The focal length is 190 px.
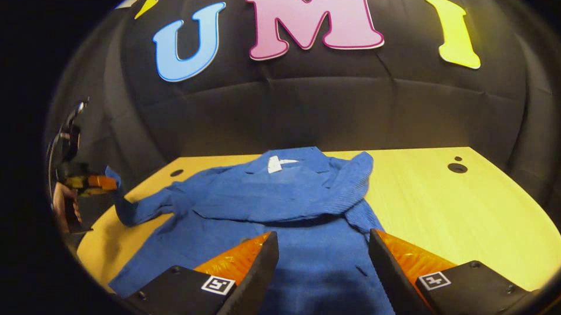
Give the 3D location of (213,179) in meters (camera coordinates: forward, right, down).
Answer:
(0.486, -0.184, 0.066)

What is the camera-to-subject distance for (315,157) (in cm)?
47.9

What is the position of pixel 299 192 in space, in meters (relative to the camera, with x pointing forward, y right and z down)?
(0.354, 0.035, 0.077)

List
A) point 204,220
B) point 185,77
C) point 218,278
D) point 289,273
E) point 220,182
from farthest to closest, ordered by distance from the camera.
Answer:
point 185,77 → point 220,182 → point 204,220 → point 289,273 → point 218,278

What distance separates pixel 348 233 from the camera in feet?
0.775

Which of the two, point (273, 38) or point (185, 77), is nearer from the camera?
point (273, 38)

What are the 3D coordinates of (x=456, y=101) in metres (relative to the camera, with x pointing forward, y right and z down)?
(0.328, 0.474, -0.189)

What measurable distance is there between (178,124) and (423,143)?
0.847 metres

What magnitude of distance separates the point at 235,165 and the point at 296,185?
9.33 inches

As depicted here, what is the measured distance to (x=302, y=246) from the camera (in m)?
0.236

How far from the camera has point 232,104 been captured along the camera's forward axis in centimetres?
54.7

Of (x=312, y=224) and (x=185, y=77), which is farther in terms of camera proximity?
(x=185, y=77)

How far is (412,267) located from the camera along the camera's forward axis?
67 millimetres

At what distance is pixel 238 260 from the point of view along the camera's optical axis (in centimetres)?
10.0

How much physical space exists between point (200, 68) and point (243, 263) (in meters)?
0.604

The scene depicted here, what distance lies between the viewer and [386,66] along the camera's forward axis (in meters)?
0.361

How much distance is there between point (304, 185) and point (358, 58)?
370mm

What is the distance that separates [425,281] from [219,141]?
66.8 cm

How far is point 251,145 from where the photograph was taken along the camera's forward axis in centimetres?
61.3

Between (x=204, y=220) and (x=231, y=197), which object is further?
(x=231, y=197)

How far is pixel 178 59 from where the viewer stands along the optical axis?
48.9 centimetres

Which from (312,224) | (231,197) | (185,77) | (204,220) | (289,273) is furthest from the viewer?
(185,77)

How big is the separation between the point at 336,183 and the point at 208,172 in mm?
359
